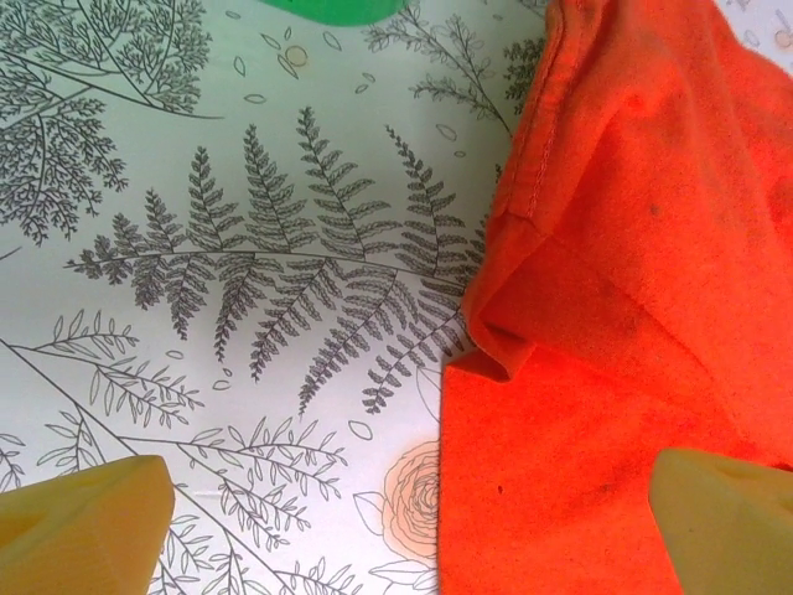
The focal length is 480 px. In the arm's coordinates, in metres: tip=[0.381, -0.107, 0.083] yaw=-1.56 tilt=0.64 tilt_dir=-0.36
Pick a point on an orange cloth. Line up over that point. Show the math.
Orange cloth: at (628, 303)
Going straight down, the gripper lands at: (355, 431)
Error right in the image ≈ 0.085 m
Error up in the image ≈ 0.040 m
Image right, in the arm's axes = (cos(yaw), sin(yaw)) = (cos(-1.56), sin(-1.56)) = (0.011, -1.000)
Image up, in the arm's axes = (-sin(yaw), cos(yaw)) = (1.000, 0.011)
Move = error right × image right + error up × image up = 0.085 × (0.011, -1.000) + 0.040 × (1.000, 0.011) = (0.041, -0.085) m
Goal = tip + move = (0.381, -0.107) + (0.041, -0.085) = (0.422, -0.192) m
Length of the move = √(0.041² + (-0.085)²) = 0.094 m
Lined up before the move (within 0.02 m)? 0.094 ≥ 0.02, so no
